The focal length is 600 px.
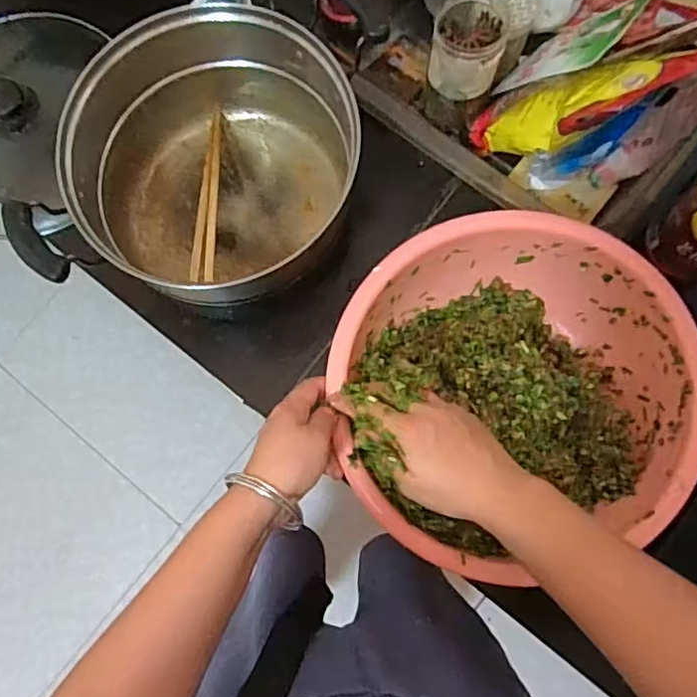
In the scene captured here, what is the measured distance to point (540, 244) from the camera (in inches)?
21.13

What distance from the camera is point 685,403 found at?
498 millimetres

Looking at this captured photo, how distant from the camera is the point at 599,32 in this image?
1.814ft

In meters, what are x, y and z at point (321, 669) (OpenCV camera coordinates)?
(-0.020, 0.235, 0.427)

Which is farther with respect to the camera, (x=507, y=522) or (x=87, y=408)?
(x=87, y=408)

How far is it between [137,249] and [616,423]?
1.586 ft

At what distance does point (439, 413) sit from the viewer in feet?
1.428

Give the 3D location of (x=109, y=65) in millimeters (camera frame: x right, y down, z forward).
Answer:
(-201, -238, 510)

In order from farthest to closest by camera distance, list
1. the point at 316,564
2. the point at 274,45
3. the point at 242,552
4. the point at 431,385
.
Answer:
the point at 316,564 > the point at 274,45 > the point at 431,385 > the point at 242,552

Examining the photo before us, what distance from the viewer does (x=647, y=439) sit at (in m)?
0.520

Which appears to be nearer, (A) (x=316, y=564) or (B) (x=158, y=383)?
(A) (x=316, y=564)

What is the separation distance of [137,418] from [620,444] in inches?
43.57

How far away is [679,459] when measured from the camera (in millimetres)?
482

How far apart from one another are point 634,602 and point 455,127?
46.4 centimetres

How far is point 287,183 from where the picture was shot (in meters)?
0.635

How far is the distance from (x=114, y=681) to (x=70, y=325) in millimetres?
1244

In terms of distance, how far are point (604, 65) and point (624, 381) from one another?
26.7 centimetres

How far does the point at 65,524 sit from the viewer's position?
1343 millimetres

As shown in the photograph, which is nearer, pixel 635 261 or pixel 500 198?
pixel 635 261

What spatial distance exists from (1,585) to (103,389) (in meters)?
0.513

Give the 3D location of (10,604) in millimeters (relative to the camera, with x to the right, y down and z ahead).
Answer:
(-786, 594, 1325)

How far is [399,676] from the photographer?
424mm

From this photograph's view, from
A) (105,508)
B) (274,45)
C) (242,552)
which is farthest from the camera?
(105,508)
